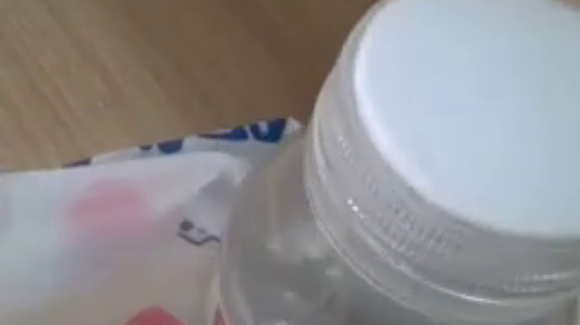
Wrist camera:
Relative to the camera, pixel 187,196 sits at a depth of 19.9 centimetres.
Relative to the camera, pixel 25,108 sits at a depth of 29.4 centimetres.
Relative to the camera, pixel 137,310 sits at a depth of 23.7 centimetres.
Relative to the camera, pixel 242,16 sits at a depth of 34.8 centimetres.
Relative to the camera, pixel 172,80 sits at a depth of 31.7 centimetres.
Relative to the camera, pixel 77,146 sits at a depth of 28.8 centimetres.
